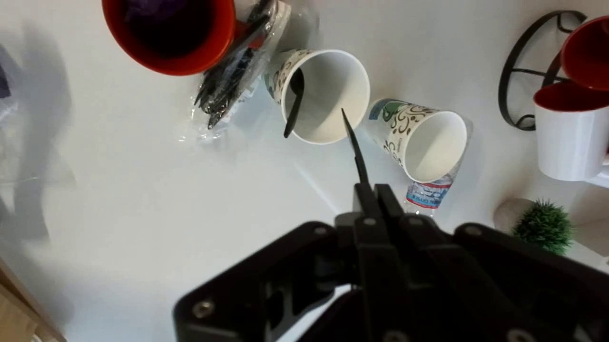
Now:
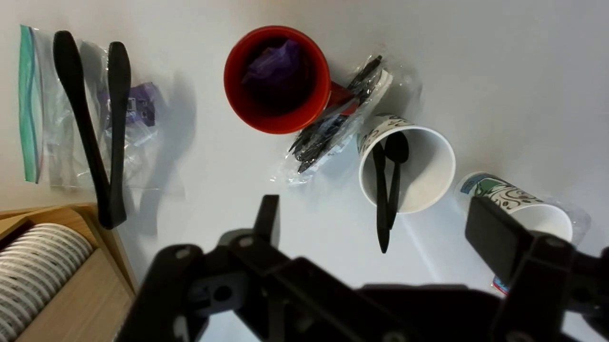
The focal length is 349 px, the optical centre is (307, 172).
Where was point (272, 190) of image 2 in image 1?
[183, 153]
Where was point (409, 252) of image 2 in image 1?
[333, 189]
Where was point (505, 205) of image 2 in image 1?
[413, 119]
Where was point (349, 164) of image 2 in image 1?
[261, 109]
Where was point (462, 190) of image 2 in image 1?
[370, 117]
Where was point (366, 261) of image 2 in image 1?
[294, 207]
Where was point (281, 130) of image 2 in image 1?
[188, 70]
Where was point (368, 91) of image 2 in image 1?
[268, 24]
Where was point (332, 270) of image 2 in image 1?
[263, 225]
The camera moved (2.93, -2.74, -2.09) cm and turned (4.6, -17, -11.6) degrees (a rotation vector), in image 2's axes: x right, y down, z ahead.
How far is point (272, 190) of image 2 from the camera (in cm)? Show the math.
In image 1: (183, 153)
Lens distortion: small
Corrected for the turn = (183, 153) rotated by (-4.6, 17, 11.6) degrees = (294, 168)
Shift in x = 294 − 272 = 22 px
Pixels from centre = 294 − 307 = -13 px
Depth = (focal length × move right − pixels from centre × move ahead) ÷ shift = (349 × 2.93 − (-13) × (-2.09)) ÷ 22 = (1022.57 − 27.17) ÷ 22 = 995.4 ÷ 22 = 45.2 cm
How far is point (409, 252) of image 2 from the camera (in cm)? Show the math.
In image 1: (333, 189)
Lens distortion: small
Corrected for the turn = (333, 189) rotated by (-4.6, 17, 11.6) degrees = (435, 236)
Shift in x = 435 − 409 = 26 px
Pixels from centre = 435 − 307 = 128 px
Depth = (focal length × move right − pixels from centre × move ahead) ÷ shift = (349 × 2.93 − 128 × (-2.09)) ÷ 26 = (1022.57 − (-267.52)) ÷ 26 = 1290.09 ÷ 26 = 49.6 cm
